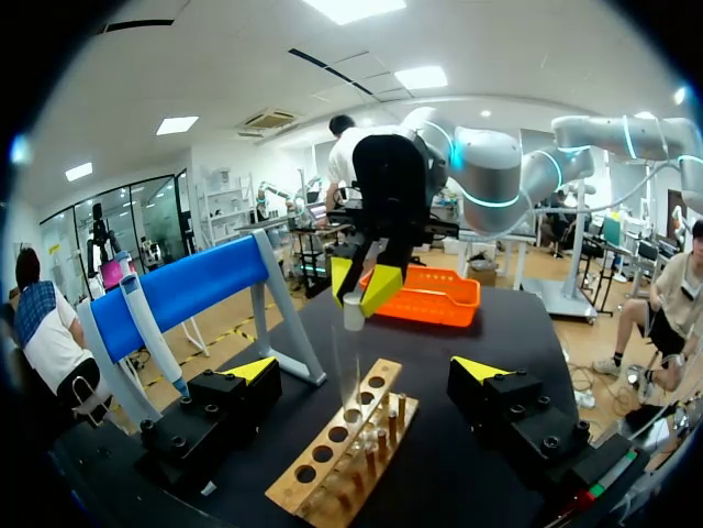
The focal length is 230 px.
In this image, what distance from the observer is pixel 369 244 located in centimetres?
22.6

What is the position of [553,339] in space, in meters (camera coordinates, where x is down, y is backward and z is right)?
(0.152, -0.393, 0.446)

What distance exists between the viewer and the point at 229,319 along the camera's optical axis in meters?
2.080

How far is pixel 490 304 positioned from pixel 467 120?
4770 millimetres

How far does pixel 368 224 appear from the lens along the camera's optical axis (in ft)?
0.752

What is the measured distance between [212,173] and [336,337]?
501.8cm

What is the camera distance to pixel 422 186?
19.8cm

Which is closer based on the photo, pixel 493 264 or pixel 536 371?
pixel 536 371

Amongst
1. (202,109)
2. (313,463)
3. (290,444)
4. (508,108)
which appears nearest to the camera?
(313,463)

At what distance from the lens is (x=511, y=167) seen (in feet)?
0.791

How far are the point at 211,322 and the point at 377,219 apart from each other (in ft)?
8.003

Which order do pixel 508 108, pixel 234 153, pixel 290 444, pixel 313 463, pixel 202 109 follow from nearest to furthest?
pixel 313 463
pixel 290 444
pixel 202 109
pixel 508 108
pixel 234 153

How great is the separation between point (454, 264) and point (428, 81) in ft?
8.532

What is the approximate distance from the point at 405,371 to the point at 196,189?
4.849 metres

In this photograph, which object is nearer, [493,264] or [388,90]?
[493,264]

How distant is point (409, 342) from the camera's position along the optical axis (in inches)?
18.83

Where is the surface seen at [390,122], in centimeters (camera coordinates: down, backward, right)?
(-320.0, -415.6, 60.5)

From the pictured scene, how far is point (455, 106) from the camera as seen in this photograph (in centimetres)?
294.8

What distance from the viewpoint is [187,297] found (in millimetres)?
221

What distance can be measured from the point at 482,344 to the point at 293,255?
2955 mm

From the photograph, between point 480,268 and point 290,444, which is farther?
point 480,268

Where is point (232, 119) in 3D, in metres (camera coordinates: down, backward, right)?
(-2.541, -2.759, -2.124)

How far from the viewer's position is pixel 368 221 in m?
0.229
